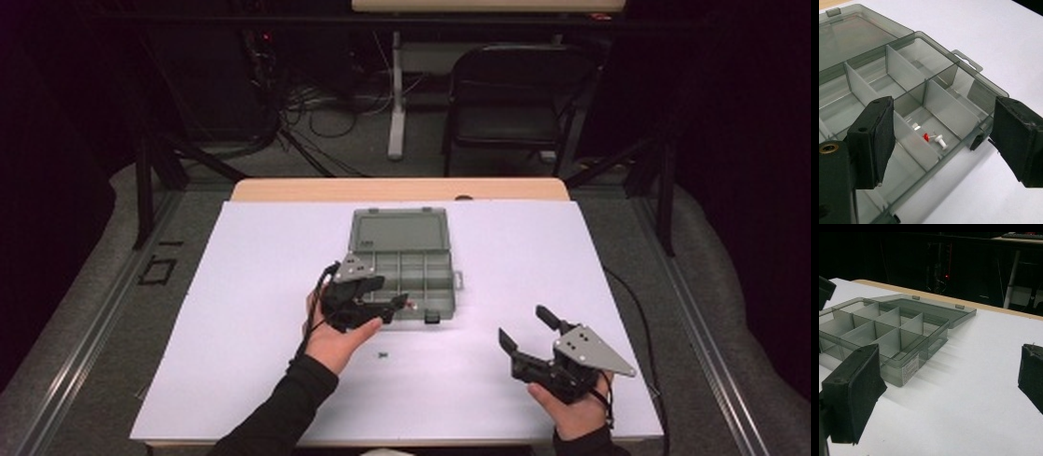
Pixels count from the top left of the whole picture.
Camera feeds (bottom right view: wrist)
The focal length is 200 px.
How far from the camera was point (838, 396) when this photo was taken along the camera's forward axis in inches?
2.51

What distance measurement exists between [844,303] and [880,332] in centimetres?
11.8

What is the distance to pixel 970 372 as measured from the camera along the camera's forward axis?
27.1 cm

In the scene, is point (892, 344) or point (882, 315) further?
point (882, 315)

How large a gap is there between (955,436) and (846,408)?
15.0 cm

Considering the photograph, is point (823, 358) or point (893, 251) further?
point (893, 251)

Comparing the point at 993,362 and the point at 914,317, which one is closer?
the point at 993,362

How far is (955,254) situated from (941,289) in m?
0.310

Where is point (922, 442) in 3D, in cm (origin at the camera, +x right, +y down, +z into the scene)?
(-0.8, 8.9, 18.4)

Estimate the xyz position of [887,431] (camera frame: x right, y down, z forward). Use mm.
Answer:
(-41, 83, 193)

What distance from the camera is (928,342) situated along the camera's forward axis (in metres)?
0.266

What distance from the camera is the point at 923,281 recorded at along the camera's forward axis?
5.911 ft

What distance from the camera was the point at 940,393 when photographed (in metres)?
0.237

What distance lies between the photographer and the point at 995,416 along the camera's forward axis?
21.0cm

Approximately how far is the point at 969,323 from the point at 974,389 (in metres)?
0.181

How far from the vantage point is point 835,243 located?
4.571ft

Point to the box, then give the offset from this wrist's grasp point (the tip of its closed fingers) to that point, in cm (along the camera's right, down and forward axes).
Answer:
[875,332], offset (-9.5, -2.4, 20.0)

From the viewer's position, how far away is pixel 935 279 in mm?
1763
